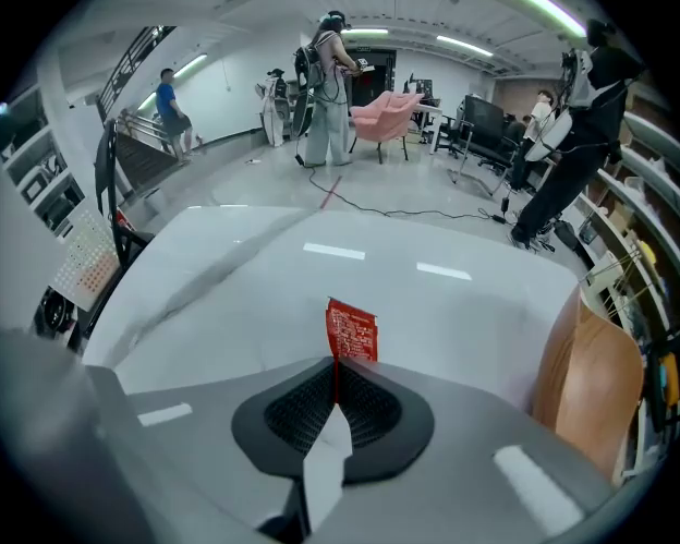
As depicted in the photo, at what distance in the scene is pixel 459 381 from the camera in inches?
4.47

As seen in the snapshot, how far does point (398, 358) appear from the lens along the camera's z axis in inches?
5.18

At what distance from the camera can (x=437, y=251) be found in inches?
8.07

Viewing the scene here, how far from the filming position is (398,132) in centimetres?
149.7

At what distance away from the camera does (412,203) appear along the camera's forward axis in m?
1.108

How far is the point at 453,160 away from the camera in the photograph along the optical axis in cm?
204.9

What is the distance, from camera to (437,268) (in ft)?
0.617

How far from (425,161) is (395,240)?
2394mm

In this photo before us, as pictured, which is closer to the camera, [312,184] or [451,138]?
[312,184]

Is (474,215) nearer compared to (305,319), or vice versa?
(305,319)

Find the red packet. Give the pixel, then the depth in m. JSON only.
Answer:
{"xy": [351, 333], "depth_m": 0.118}

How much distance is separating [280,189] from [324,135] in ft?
2.435

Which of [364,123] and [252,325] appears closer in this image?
[252,325]

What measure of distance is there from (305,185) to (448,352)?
149.7 centimetres

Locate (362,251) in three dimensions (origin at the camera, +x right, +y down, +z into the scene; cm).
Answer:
(2.8, -2.6, 20.7)

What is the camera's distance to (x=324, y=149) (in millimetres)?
1529

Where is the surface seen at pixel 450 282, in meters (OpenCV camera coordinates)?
(0.132, 0.013, 0.175)

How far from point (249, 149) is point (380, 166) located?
9.204 ft
